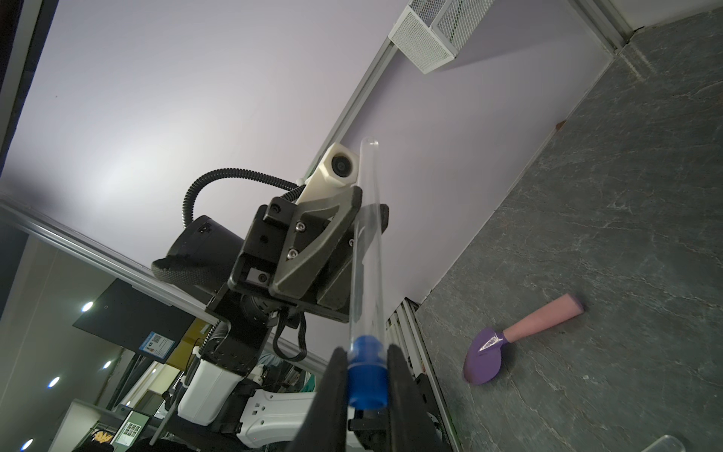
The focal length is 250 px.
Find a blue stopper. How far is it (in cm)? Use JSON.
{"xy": [367, 368], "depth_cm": 8.5}
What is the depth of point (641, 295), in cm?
28.3
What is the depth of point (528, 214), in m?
0.481
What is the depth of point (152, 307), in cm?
68.2
